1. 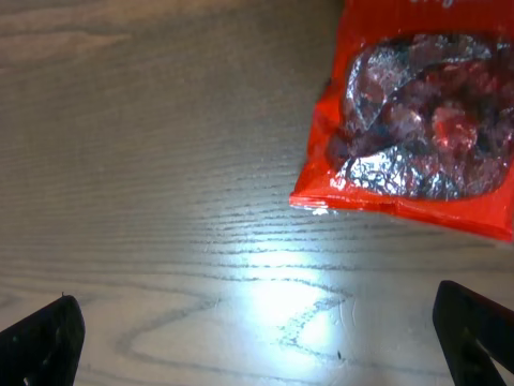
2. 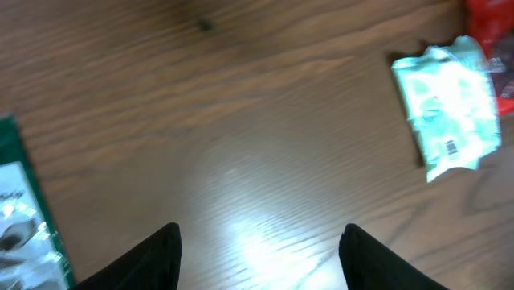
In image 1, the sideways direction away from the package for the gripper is left.
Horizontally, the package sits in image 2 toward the left.
